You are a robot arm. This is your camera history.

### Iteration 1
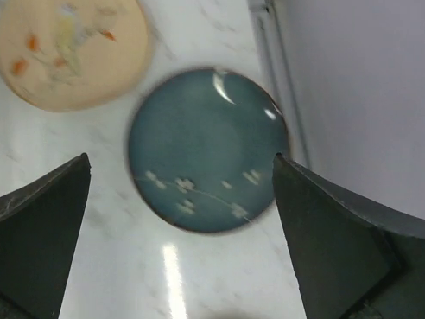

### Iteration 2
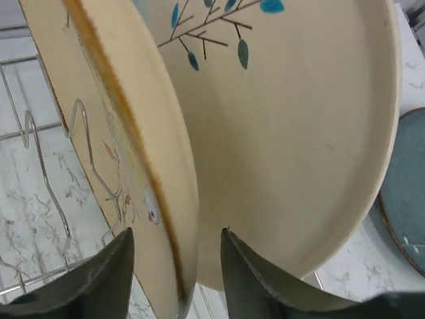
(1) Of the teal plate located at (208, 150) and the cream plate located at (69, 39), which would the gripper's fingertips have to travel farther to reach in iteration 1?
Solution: The cream plate.
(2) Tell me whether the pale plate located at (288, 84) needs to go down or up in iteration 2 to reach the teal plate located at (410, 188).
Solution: Down.
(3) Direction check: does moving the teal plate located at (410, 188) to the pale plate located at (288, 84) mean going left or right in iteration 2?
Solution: Left.
